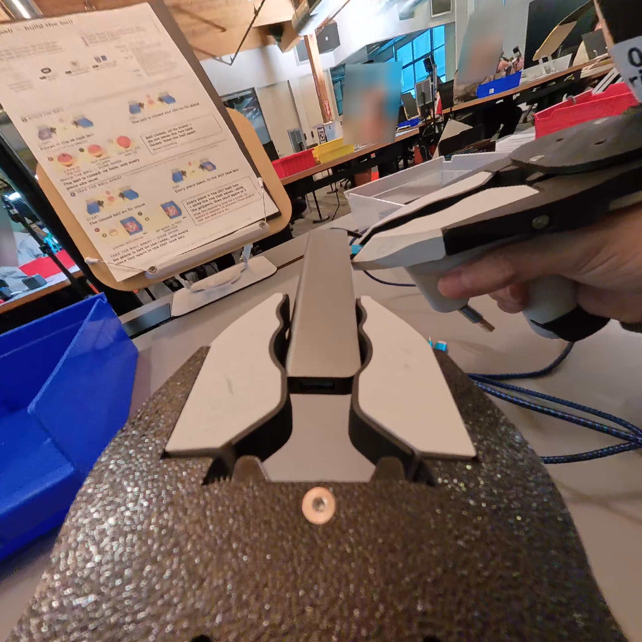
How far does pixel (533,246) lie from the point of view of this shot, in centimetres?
12.9 cm
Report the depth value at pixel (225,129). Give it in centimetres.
47.9 cm
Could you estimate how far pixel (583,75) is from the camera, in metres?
2.645 m
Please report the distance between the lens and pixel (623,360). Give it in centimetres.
19.7 cm
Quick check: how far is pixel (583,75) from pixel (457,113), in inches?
44.0 in
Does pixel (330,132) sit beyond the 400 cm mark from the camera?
no
